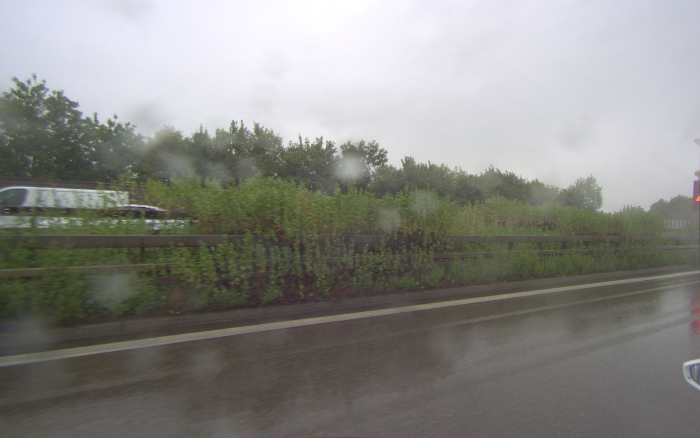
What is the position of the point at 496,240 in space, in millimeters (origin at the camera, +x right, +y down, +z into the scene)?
(4109, 508, 10246)

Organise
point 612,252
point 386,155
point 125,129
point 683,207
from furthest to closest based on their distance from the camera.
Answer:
point 386,155
point 125,129
point 683,207
point 612,252

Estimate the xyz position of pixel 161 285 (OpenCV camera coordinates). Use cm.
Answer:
(-297, 96, 559)

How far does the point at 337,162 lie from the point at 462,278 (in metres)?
24.5

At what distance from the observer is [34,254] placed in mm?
4975

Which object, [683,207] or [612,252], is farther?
[683,207]

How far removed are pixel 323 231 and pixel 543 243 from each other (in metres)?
7.97

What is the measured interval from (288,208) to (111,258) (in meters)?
2.84

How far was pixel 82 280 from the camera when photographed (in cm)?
486

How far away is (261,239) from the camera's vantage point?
20.8ft

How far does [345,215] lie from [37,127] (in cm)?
2408

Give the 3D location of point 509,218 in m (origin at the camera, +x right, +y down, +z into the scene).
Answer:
(5.38, -0.12, 12.31)

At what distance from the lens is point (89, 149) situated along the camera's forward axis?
23530 millimetres

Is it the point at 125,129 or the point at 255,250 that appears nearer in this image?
the point at 255,250

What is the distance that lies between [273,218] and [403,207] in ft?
10.3

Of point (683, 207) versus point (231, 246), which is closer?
point (231, 246)

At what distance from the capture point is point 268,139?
3109 cm

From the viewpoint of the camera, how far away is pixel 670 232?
1884cm

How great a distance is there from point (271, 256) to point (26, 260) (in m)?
3.23

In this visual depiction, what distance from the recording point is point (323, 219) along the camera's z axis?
22.9ft

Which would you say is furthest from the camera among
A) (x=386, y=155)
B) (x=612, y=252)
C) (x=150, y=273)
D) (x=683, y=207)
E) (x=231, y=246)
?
(x=386, y=155)

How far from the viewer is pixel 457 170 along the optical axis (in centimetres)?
4483

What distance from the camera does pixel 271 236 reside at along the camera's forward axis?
6328mm
